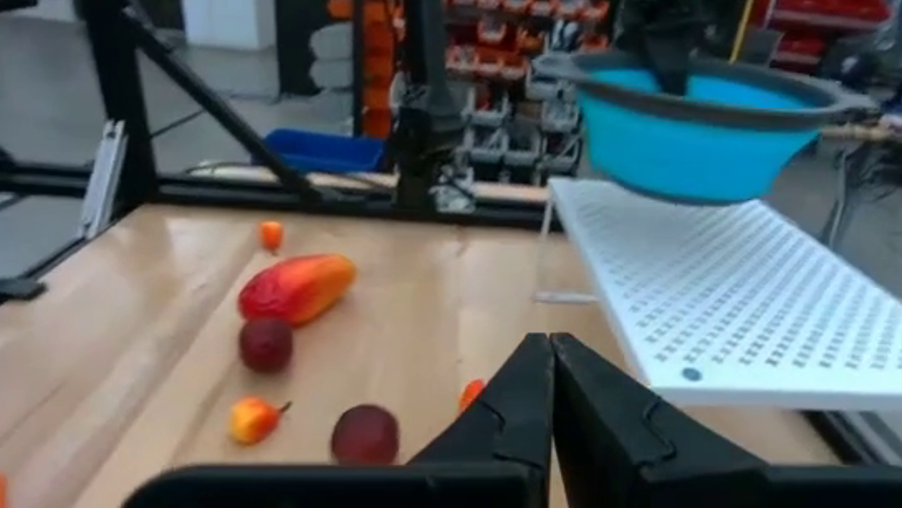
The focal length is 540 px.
(1) If the blue colander is struck on the side facing away from the fruit at pixel (295, 290), which way does it get knocked from the camera's view, left or right?
Solution: Left
(2) In the camera image, which way does the gripper travel when it goes straight from the fruit at pixel (295, 290) over to the blue colander: left or right?
Solution: Right
